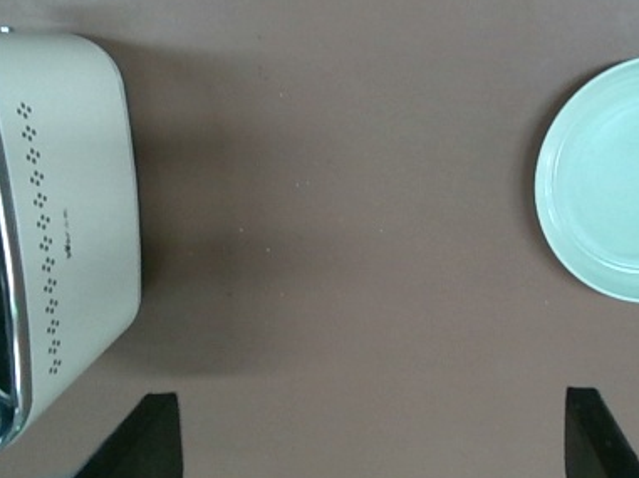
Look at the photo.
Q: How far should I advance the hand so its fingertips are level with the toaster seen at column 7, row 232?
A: 0.187 meters
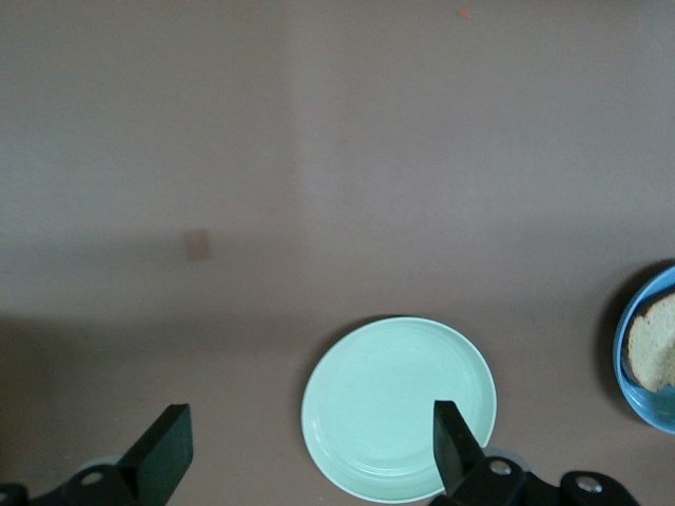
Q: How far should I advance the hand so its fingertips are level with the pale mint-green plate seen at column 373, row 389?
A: 0.251 meters
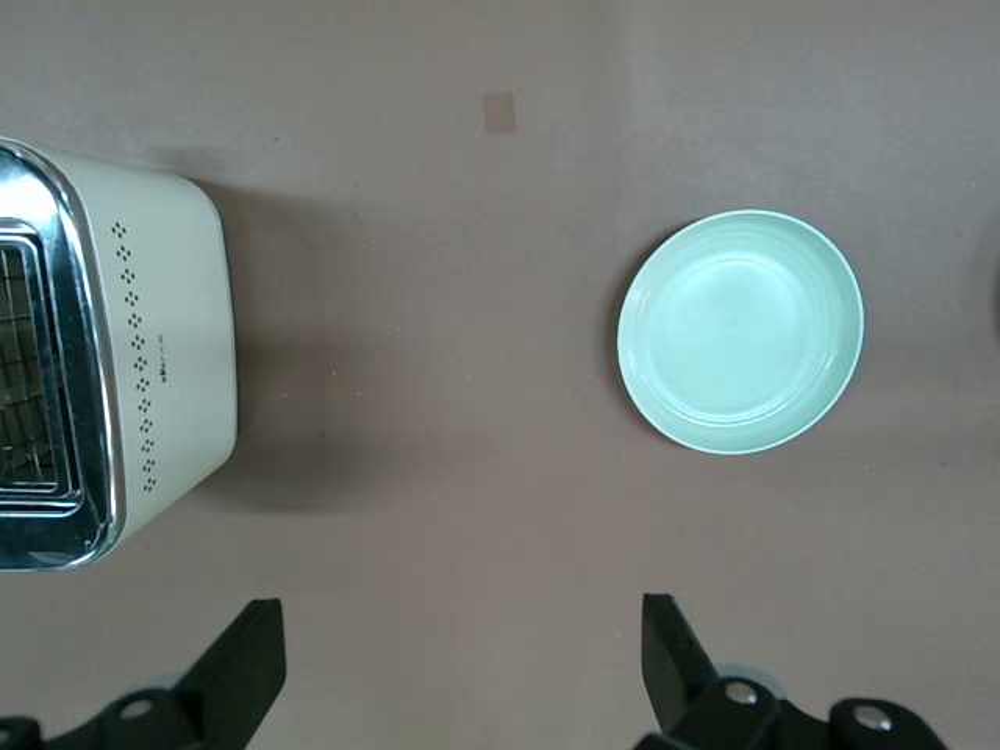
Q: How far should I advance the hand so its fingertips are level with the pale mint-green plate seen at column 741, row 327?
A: 0.345 meters
